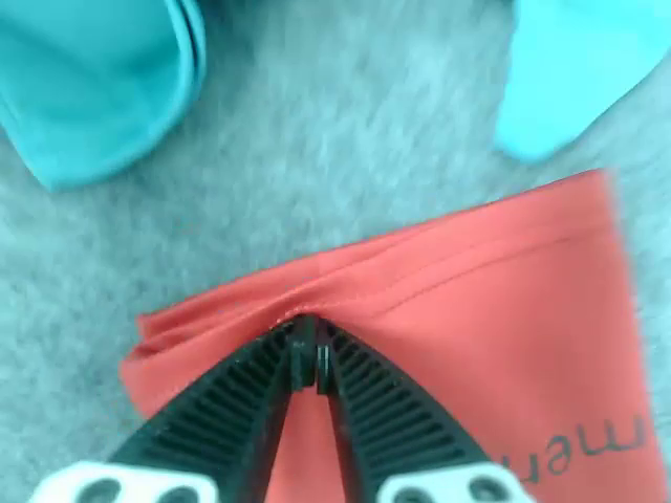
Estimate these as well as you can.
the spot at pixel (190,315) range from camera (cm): 14.9
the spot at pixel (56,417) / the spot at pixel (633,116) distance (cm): 21.7
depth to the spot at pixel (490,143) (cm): 15.7
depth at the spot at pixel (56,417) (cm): 15.7
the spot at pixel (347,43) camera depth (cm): 14.8
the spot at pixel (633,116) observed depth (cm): 15.9
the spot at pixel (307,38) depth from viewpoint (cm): 14.7
